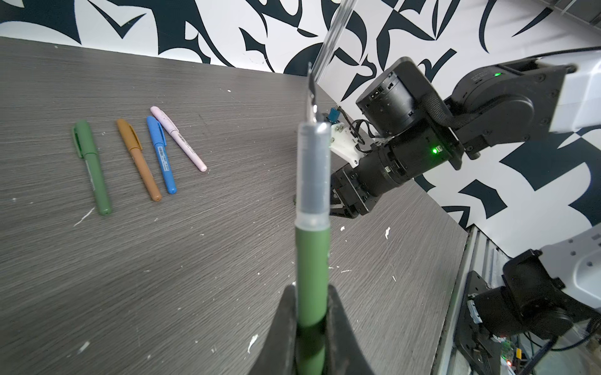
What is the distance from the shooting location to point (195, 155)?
32.6 cm

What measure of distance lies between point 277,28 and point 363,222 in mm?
594

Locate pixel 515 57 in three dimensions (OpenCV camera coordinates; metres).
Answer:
(0.502, -0.277, 0.501)

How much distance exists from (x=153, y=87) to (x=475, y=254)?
80.1 centimetres

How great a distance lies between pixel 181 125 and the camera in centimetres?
36.4

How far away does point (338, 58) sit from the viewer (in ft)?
2.63

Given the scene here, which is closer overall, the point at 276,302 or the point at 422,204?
the point at 276,302

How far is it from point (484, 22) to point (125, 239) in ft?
2.71

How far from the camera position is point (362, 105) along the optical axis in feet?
0.77

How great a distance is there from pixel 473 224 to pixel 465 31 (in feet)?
1.68

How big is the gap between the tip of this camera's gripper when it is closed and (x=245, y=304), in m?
0.18

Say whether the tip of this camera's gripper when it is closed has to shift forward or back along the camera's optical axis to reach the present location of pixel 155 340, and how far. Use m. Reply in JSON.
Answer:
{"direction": "forward", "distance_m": 0.092}

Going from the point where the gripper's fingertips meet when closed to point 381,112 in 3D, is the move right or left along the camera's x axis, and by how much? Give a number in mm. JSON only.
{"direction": "right", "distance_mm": 80}

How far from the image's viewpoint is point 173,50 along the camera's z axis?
0.49m

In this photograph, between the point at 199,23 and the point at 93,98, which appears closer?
the point at 93,98

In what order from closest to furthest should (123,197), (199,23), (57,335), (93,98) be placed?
(57,335) → (123,197) → (93,98) → (199,23)

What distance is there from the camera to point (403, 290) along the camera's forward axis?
356mm

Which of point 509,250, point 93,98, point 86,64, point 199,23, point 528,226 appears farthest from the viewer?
point 509,250

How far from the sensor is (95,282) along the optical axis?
0.633ft

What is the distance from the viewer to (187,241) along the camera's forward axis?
250mm

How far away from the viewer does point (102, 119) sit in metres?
0.30

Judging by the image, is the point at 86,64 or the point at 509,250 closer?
the point at 86,64

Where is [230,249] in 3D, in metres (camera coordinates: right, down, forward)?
(-0.097, 0.083, 0.268)

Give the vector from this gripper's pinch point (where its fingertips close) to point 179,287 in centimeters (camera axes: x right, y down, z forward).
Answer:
(-13.3, 5.5, 12.3)

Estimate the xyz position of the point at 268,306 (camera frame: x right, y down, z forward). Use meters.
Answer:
(-0.044, 0.139, 0.246)

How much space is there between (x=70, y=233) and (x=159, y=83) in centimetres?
30.8

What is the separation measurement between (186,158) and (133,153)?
0.06 metres
